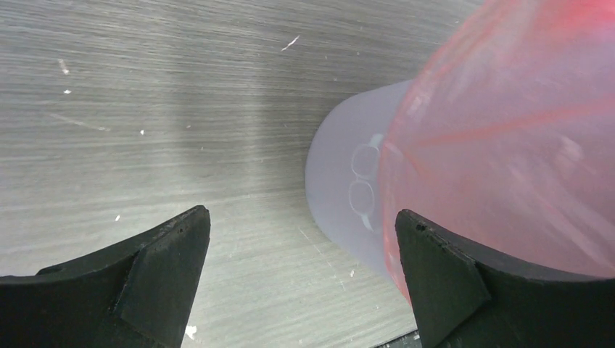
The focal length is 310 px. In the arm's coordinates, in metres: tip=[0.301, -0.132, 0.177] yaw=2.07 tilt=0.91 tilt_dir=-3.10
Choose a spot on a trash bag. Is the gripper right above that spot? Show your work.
Trash bag: at (466, 116)
Where the gripper would land: (218, 182)
Gap right in the image ~ 0.065 m
Gap up in the image ~ 0.046 m
Image right, in the arm's axes = (cos(yaw), sin(yaw)) = (cos(2.07), sin(2.07)) = (-0.479, 0.878)
Image up, in the arm's axes = (-sin(yaw), cos(yaw)) = (-0.878, -0.479)
Move = gap right * image right + gap up * image up = 0.065 * (-0.479, 0.878) + 0.046 * (-0.878, -0.479) = (-0.072, 0.035) m
New position = tip + move = (0.301, -0.132) + (-0.072, 0.035) = (0.229, -0.097) m
Distance to move = sqrt((-0.072)**2 + 0.035**2) = 0.080 m
Lined up (within 0.02 m)? 0.080 >= 0.02, so no
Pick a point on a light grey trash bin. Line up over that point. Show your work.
Light grey trash bin: at (342, 196)
Where the gripper would land: (218, 182)
Gap right in the image ~ 0.085 m
Gap up in the image ~ -0.009 m
Image right, in the arm's axes = (cos(yaw), sin(yaw)) = (cos(2.07), sin(2.07)) = (-0.479, 0.878)
Image up, in the arm's axes = (-sin(yaw), cos(yaw)) = (-0.878, -0.479)
Move = gap right * image right + gap up * image up = 0.085 * (-0.479, 0.878) + (-0.009) * (-0.878, -0.479) = (-0.033, 0.079) m
New position = tip + move = (0.301, -0.132) + (-0.033, 0.079) = (0.268, -0.053) m
Distance to move = sqrt((-0.033)**2 + 0.079**2) = 0.086 m
Lined up before the move (within 0.02 m)? 0.086 >= 0.02, so no
